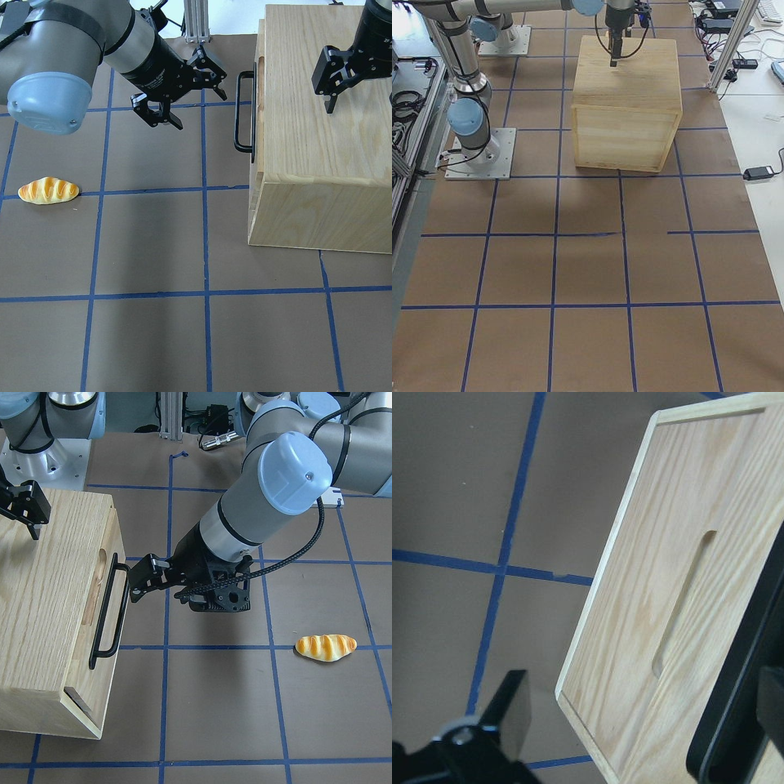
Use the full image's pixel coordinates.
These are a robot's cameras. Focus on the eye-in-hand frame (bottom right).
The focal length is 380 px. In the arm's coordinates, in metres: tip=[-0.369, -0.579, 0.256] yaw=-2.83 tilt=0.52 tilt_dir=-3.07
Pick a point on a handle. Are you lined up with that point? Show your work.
Handle: pixel (780, 637)
Where the gripper would land: (505, 554)
Gap right in the picture ≈ 0.087 m
Gap up in the picture ≈ -0.004 m
Picture right, in the arm's axes = (cos(yaw), sin(yaw)) = (cos(-2.83), sin(-2.83)) = (-0.952, -0.307)
Picture up, in the arm's axes = (-sin(yaw), cos(yaw)) = (0.307, -0.952)
Move = gap right × picture right + gap up × picture up = 0.087 × (-0.952, -0.307) + (-0.004) × (0.307, -0.952) = (-0.084, -0.023) m
Target = tip + move = (-0.369, -0.579) + (-0.084, -0.023) = (-0.453, -0.602) m
Length of the move = √((-0.084)² + (-0.023)²) = 0.087 m
Lined up (within 0.02 m)? 0.087 ≥ 0.02, so no
